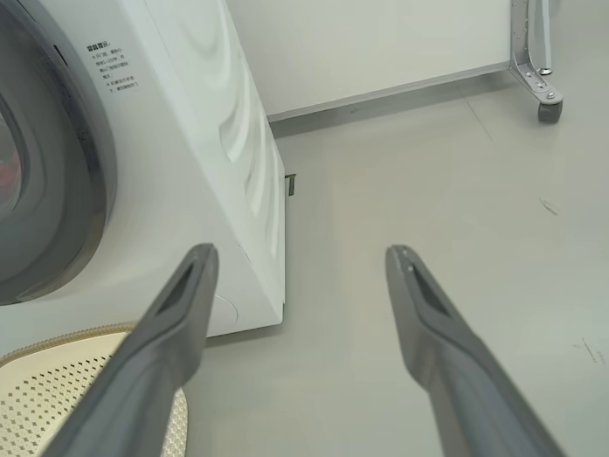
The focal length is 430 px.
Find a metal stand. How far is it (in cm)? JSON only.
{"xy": [523, 71], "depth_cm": 92.2}
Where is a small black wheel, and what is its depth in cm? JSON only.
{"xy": [547, 110], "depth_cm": 84.2}
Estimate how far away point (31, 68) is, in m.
0.354
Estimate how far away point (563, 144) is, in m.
0.800
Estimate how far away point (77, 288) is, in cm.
56.7
